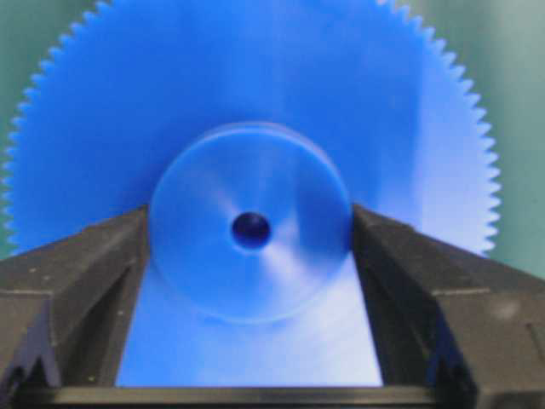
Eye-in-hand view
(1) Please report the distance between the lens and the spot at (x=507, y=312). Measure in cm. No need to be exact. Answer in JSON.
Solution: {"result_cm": 9}
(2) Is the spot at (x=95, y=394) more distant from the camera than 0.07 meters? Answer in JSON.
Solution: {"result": true}
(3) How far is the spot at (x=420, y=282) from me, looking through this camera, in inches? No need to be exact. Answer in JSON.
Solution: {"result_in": 4}
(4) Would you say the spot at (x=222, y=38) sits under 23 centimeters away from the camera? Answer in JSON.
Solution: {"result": true}
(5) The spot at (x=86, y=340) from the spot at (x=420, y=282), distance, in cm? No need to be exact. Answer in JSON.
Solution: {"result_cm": 8}
